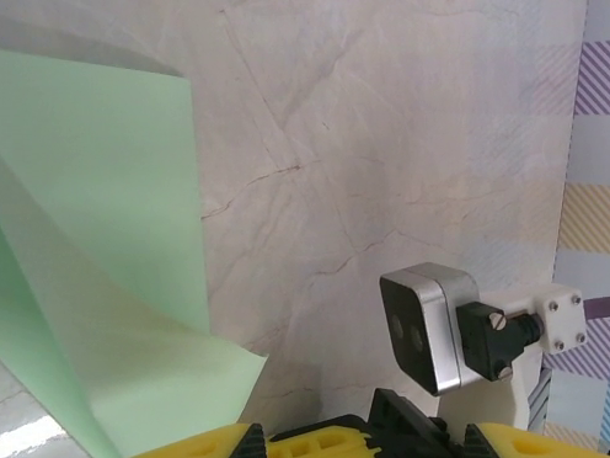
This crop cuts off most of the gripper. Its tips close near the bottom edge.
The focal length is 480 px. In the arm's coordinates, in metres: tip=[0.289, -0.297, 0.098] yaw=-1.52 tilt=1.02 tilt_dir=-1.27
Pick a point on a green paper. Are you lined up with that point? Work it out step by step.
Green paper: pixel (91, 303)
Spot straight below the gripper: (118, 356)
Gap right in the image: about -0.005 m
Gap up in the image: about 0.017 m
Image right, in the arm's axes = (cos(yaw), sin(yaw)) = (cos(-1.52), sin(-1.52)) = (0.051, -0.999)
Image up, in the arm's axes = (-sin(yaw), cos(yaw)) = (0.999, 0.051)
Move = gap right * image right + gap up * image up = -0.005 * (0.051, -0.999) + 0.017 * (0.999, 0.051) = (0.017, 0.006) m
Target = tip + move = (0.289, -0.297) + (0.017, 0.006) = (0.306, -0.291) m
Distance to move = sqrt(0.017^2 + 0.006^2) = 0.018 m
Lined up (within 0.02 m)? 0.018 < 0.02, so yes
